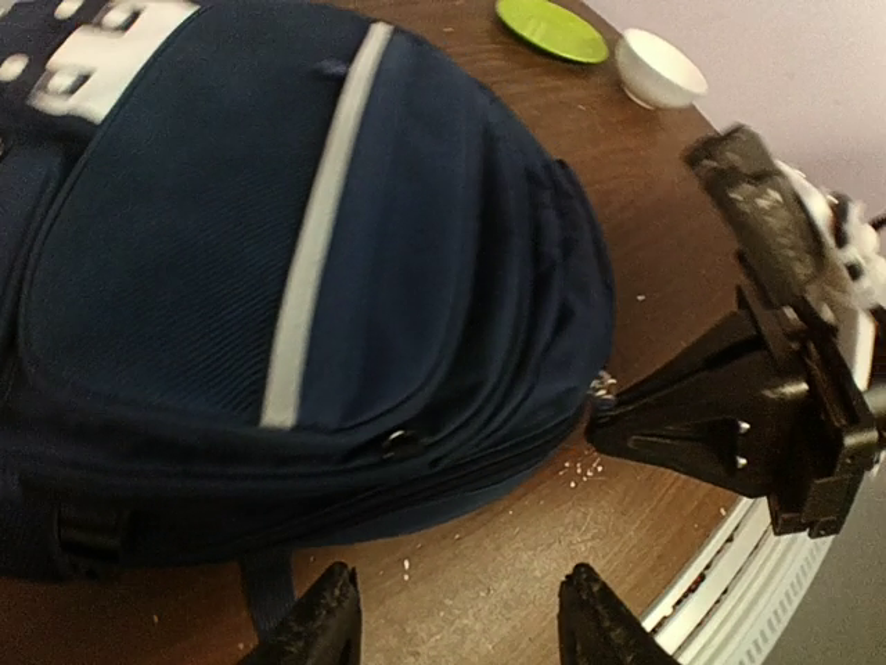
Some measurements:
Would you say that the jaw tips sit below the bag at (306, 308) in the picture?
yes
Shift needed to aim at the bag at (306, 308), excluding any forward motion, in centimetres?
4.6 cm to the left / 4.2 cm up
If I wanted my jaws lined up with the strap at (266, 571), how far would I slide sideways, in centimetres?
9.9 cm to the left
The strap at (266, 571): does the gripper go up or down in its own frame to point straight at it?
down
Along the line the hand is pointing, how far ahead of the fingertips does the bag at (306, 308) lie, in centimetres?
6.3 cm
